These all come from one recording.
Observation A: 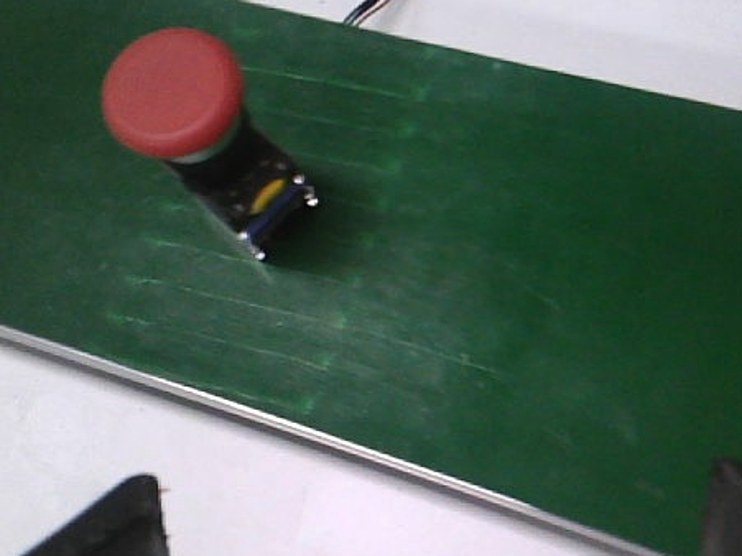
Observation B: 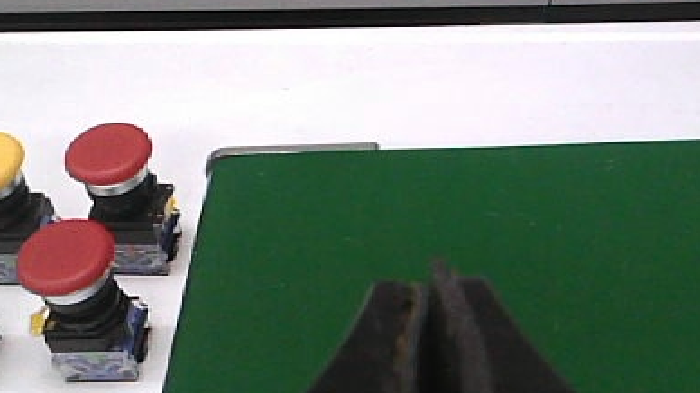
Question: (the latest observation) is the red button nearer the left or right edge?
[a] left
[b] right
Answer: a

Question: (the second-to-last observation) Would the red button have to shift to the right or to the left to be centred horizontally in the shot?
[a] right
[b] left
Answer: a

